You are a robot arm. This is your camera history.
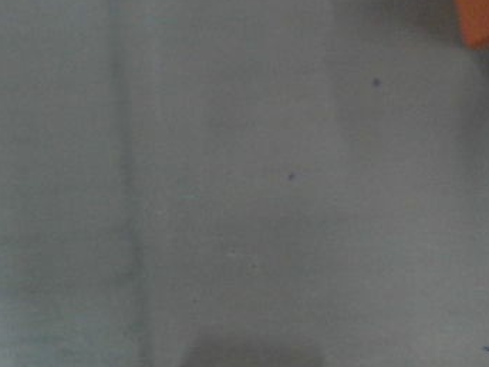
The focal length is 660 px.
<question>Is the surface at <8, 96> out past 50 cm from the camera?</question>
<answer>Nope</answer>
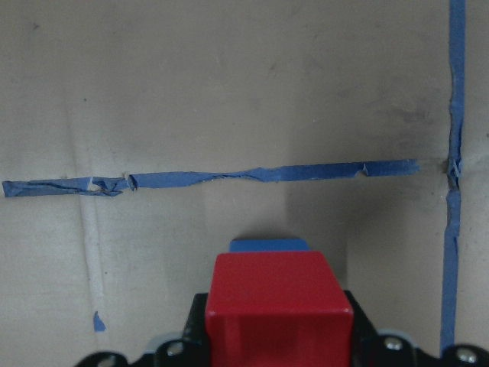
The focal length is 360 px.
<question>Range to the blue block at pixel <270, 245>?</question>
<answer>22.2 cm</answer>
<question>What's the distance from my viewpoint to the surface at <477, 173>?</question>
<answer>22.7 cm</answer>
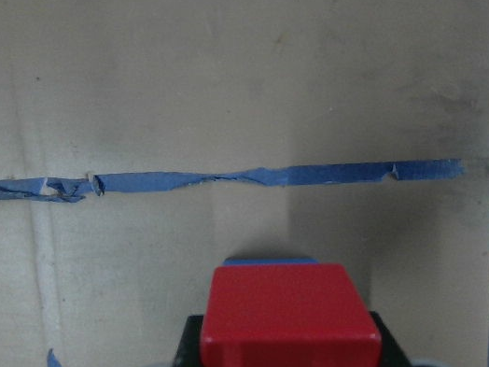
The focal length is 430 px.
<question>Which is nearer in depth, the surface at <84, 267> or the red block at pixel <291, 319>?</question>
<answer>The red block at pixel <291, 319></answer>
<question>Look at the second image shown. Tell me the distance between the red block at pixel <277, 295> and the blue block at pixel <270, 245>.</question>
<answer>9.3 cm</answer>
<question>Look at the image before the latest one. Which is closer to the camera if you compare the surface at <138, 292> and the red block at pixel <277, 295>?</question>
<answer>The red block at pixel <277, 295></answer>
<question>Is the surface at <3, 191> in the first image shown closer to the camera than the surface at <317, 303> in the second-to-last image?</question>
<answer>Nope</answer>
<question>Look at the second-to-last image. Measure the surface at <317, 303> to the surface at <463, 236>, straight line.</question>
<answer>16.1 cm</answer>
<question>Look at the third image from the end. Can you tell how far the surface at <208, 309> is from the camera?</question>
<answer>26.1 cm</answer>
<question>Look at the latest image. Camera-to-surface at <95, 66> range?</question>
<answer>21.0 cm</answer>
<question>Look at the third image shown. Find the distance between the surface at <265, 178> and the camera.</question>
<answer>21.8 cm</answer>
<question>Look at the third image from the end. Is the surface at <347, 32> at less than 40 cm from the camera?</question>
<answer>Yep</answer>
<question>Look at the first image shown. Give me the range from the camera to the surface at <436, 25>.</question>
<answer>26.2 cm</answer>
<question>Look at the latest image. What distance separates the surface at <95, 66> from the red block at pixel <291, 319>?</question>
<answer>15.2 cm</answer>
